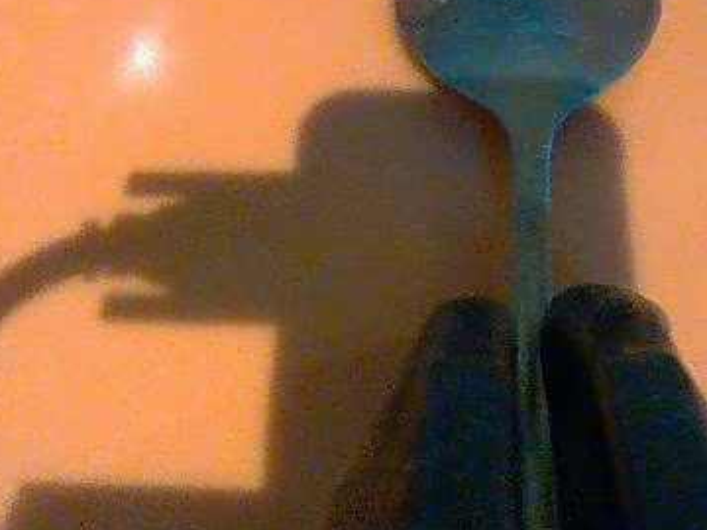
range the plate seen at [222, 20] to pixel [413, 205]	44 mm
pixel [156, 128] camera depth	123 mm
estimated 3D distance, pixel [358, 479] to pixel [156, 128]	70 mm
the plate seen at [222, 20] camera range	128 mm
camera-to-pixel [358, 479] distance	72 mm
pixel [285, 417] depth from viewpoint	105 mm
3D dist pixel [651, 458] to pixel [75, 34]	108 mm
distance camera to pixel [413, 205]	112 mm
